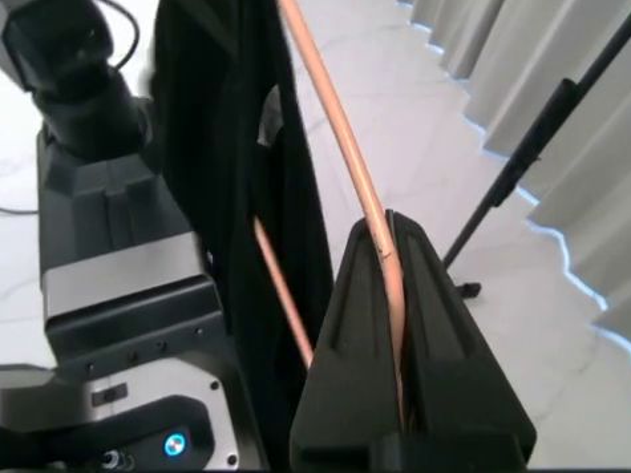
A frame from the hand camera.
Q1. Point (80, 299) is how far from the camera? Round it.
A1. 16 inches

Q2. how far point (225, 366) from point (80, 299)
Round it.
A2. 6 inches

Q3. Quick one: depth of point (407, 98)? Round it.
A3. 68 inches

